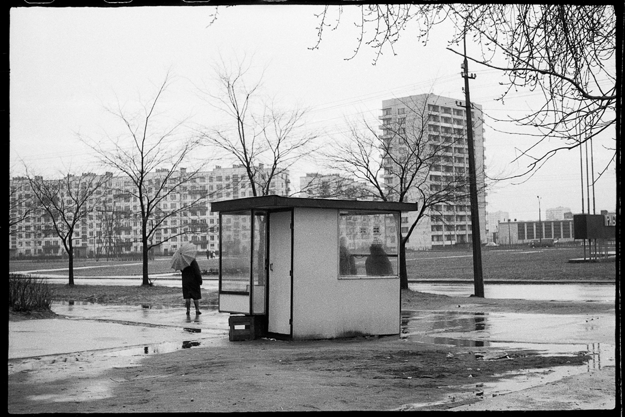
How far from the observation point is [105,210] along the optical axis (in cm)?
4316

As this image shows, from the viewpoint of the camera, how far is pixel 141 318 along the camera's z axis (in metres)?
16.8

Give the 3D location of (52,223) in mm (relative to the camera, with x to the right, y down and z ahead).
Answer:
(-12799, 757, 34219)

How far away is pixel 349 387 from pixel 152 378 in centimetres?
248

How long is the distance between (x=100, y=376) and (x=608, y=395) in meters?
5.83

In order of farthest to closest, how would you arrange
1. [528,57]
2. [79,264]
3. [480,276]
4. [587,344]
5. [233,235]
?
[79,264] > [480,276] > [233,235] > [587,344] > [528,57]

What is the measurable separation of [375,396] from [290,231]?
5.77 meters

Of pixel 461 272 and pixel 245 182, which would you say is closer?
pixel 245 182

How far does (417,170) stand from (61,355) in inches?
659

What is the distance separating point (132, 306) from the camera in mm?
20969

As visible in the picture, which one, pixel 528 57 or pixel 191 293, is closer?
pixel 528 57

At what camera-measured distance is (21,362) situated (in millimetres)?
9805

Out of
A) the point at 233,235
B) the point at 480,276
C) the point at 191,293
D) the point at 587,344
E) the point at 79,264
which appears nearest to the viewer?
the point at 587,344

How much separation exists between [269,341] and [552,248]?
72569mm

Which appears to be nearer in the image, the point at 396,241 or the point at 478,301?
the point at 396,241

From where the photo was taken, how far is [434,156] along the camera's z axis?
85.1ft

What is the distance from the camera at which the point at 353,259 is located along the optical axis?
42.9ft

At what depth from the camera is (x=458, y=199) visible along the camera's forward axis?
25.1 metres

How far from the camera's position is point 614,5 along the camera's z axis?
4.20 m

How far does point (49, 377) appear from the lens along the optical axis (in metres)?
8.59

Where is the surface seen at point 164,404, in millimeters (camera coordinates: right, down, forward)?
(-1431, 1894, 6703)

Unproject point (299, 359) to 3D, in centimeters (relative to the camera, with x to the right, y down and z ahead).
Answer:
(-19, 211, 971)

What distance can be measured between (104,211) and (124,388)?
36.2 metres
